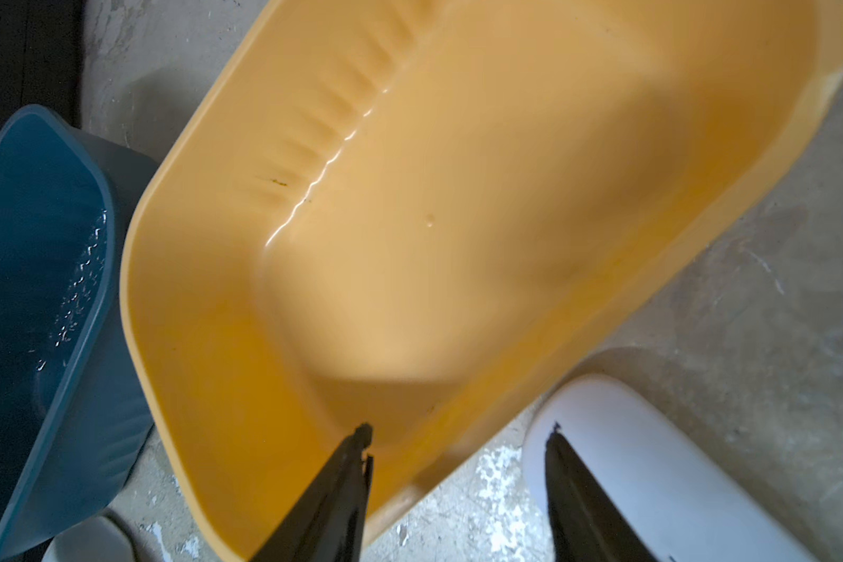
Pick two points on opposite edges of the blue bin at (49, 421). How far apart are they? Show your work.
True size ~ 22.8 cm
Edges: (45, 539), (52, 113)
Size in pixels = sqrt((52 - 45)**2 + (539 - 113)**2) = 426 px
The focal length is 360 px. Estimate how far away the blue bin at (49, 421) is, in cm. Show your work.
Depth = focal length * true size / size in pixels = 360 * 22.8 / 426 = 19.3 cm
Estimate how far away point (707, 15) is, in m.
0.11
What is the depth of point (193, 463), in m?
0.14
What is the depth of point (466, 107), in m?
0.17
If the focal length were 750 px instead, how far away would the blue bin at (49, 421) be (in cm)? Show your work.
Depth = focal length * true size / size in pixels = 750 * 22.8 / 426 = 40.1 cm
